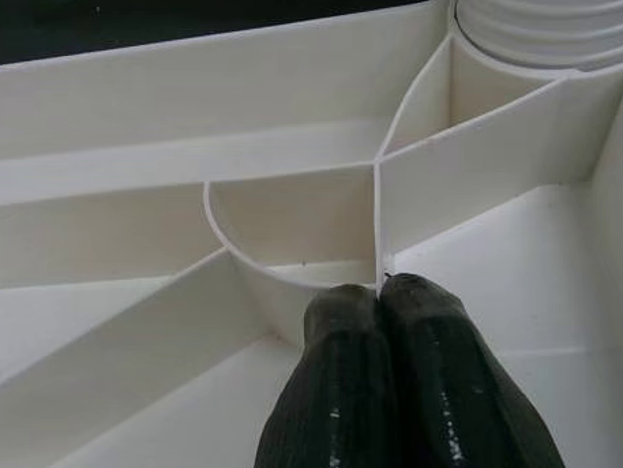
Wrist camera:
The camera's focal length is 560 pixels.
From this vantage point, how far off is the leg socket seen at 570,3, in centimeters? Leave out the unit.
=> 12.3
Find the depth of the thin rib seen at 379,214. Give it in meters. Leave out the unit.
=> 0.143
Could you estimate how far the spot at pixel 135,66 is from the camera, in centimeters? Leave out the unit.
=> 18.6
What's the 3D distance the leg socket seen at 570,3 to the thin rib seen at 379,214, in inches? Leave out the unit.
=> 2.5
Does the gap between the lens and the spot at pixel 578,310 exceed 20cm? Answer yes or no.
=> No
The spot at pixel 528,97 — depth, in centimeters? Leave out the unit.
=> 13.3
